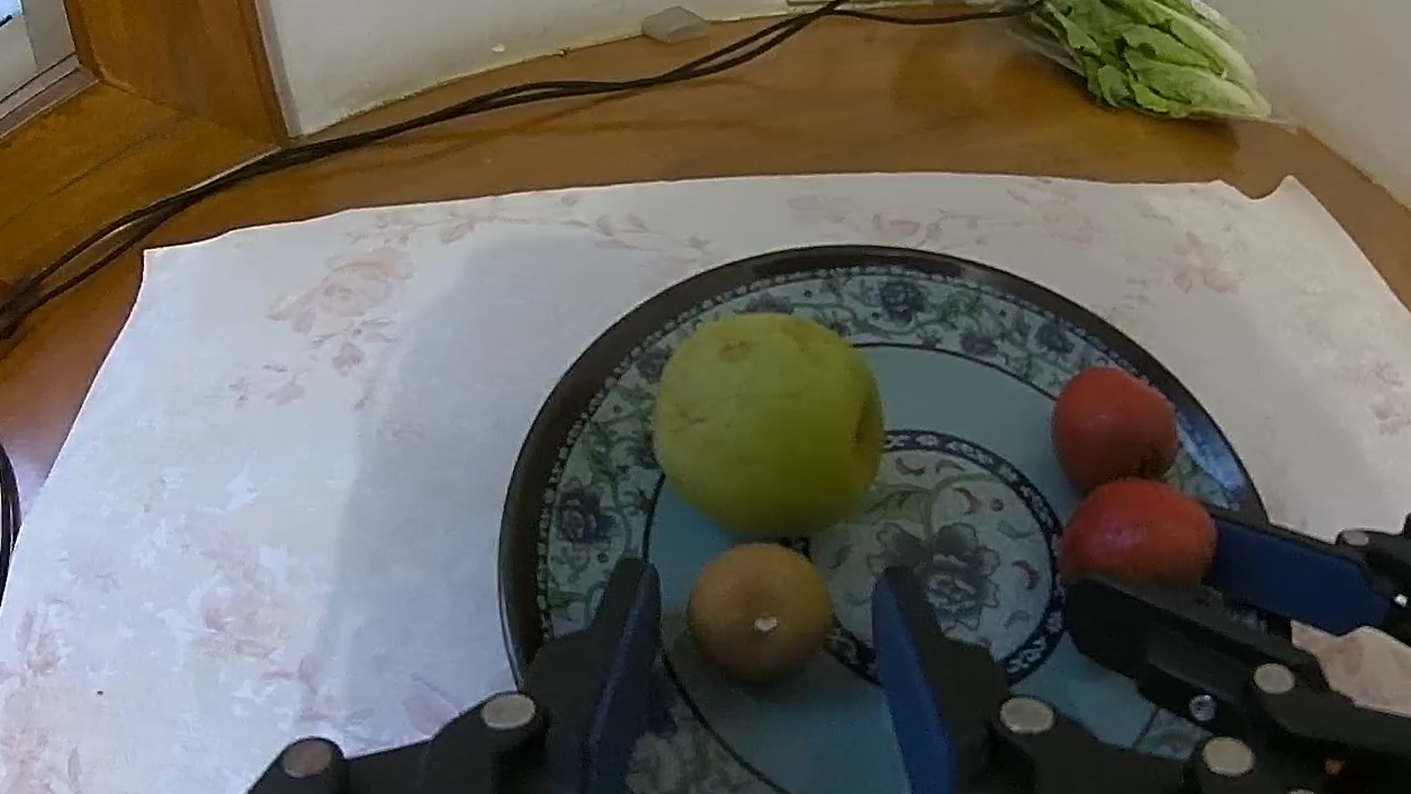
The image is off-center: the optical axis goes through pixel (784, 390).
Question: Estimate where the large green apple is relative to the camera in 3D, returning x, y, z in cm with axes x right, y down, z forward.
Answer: (0.1, 0.1, 11.8)

